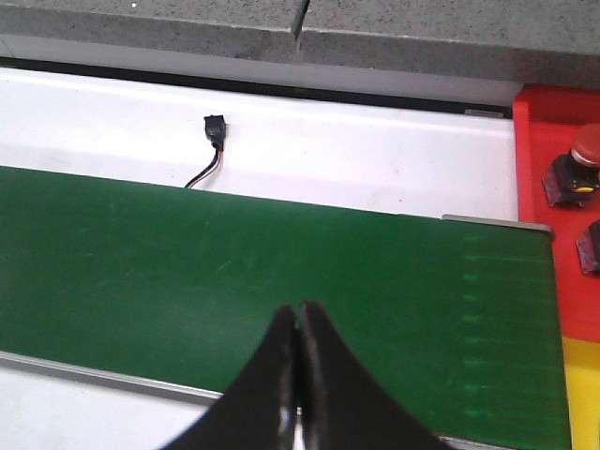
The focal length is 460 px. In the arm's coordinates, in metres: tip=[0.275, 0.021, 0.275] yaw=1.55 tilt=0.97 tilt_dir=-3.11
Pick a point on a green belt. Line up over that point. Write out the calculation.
Green belt: at (234, 272)
Going straight down, the gripper lands: below the picture
Error right in the picture ≈ -0.065 m
Error up in the picture ≈ 0.116 m
Picture right, in the arm's axes = (cos(yaw), sin(yaw)) = (cos(1.55), sin(1.55)) = (0.021, 1.000)
Picture up, in the arm's axes = (-sin(yaw), cos(yaw)) = (-1.000, 0.021)
Move = error right · picture right + error up · picture up = -0.065 · (0.021, 1.000) + 0.116 · (-1.000, 0.021) = (-0.117, -0.063) m
Target = tip + move = (0.275, 0.021) + (-0.117, -0.063) = (0.158, -0.042) m
Distance to move = √((-0.117)² + (-0.063)²) = 0.133 m
Lined up before the move (within 0.02 m)? 0.133 ≥ 0.02, so no
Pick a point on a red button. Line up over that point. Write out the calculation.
Red button: at (574, 173)
Going straight down, the gripper lands: below the picture
Error right in the picture ≈ 0.208 m
Error up in the picture ≈ 0.203 m
Picture right, in the arm's axes = (cos(yaw), sin(yaw)) = (cos(1.55), sin(1.55)) = (0.021, 1.000)
Picture up, in the arm's axes = (-sin(yaw), cos(yaw)) = (-1.000, 0.021)
Move = error right · picture right + error up · picture up = 0.208 · (0.021, 1.000) + 0.203 · (-1.000, 0.021) = (-0.199, 0.212) m
Target = tip + move = (0.275, 0.021) + (-0.199, 0.212) = (0.076, 0.233) m
Distance to move = √((-0.199)² + 0.212²) = 0.291 m
Lined up before the move (within 0.02 m)? 0.291 ≥ 0.02, so no
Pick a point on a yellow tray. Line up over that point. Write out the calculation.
Yellow tray: at (581, 393)
Going straight down, the gripper lands: below the picture
Error right in the picture ≈ 0.179 m
Error up in the picture ≈ 0.044 m
Picture right, in the arm's axes = (cos(yaw), sin(yaw)) = (cos(1.55), sin(1.55)) = (0.021, 1.000)
Picture up, in the arm's axes = (-sin(yaw), cos(yaw)) = (-1.000, 0.021)
Move = error right · picture right + error up · picture up = 0.179 · (0.021, 1.000) + 0.044 · (-1.000, 0.021) = (-0.040, 0.180) m
Target = tip + move = (0.275, 0.021) + (-0.040, 0.180) = (0.235, 0.201) m
Distance to move = √((-0.040)² + 0.180²) = 0.184 m
Lined up before the move (within 0.02 m)? 0.184 ≥ 0.02, so no
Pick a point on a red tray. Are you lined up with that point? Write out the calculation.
Red tray: at (540, 187)
Going straight down, the gripper lands: below the picture
Error right in the picture ≈ 0.198 m
Error up in the picture ≈ 0.220 m
Picture right, in the arm's axes = (cos(yaw), sin(yaw)) = (cos(1.55), sin(1.55)) = (0.021, 1.000)
Picture up, in the arm's axes = (-sin(yaw), cos(yaw)) = (-1.000, 0.021)
Move = error right · picture right + error up · picture up = 0.198 · (0.021, 1.000) + 0.220 · (-1.000, 0.021) = (-0.216, 0.203) m
Target = tip + move = (0.275, 0.021) + (-0.216, 0.203) = (0.059, 0.224) m
Distance to move = √((-0.216)² + 0.203²) = 0.296 m
Lined up (within 0.02 m)? 0.296 ≥ 0.02, so no
